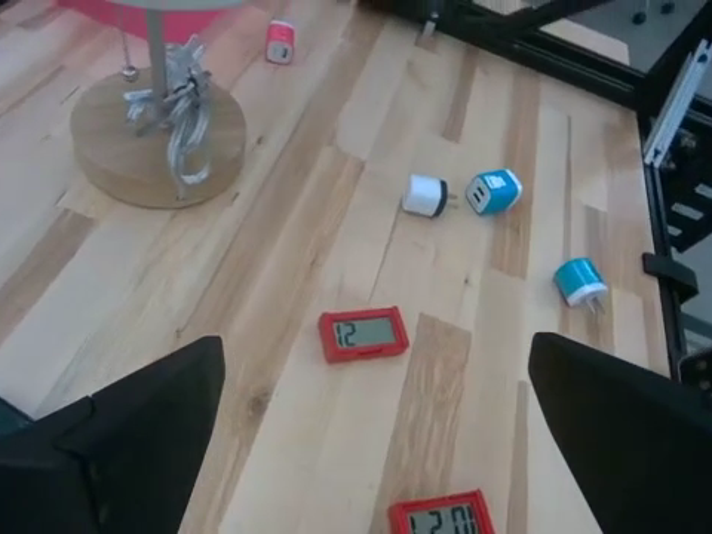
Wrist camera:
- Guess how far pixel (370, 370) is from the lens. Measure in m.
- about 0.363m
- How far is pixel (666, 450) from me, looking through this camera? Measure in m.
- about 0.070m
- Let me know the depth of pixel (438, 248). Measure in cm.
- about 44.8cm
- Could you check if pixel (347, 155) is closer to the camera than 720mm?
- yep
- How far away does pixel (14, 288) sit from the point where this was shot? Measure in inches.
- about 12.8in
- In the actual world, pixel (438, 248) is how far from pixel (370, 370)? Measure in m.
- about 0.143m
